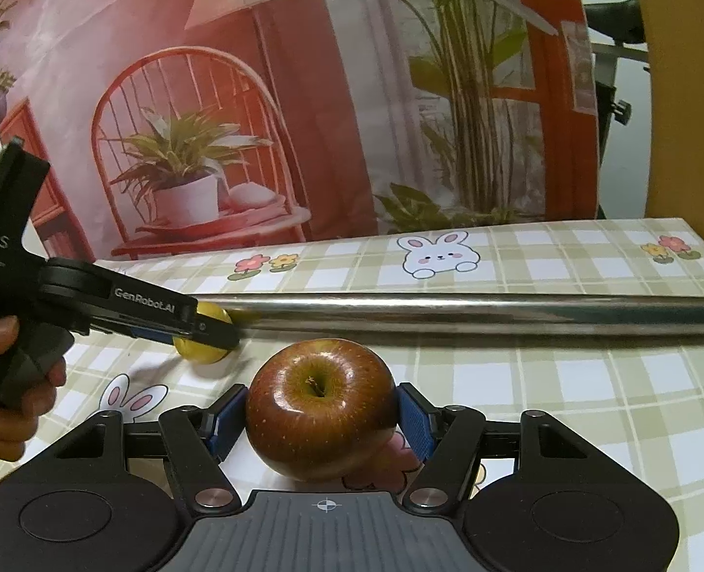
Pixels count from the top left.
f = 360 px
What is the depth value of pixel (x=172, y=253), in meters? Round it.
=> 0.68m
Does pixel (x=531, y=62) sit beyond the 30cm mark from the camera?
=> yes
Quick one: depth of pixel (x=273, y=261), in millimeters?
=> 394mm
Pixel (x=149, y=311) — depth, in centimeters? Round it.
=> 16cm
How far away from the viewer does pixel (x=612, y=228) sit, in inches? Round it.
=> 13in
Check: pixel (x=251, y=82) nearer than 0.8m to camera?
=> yes
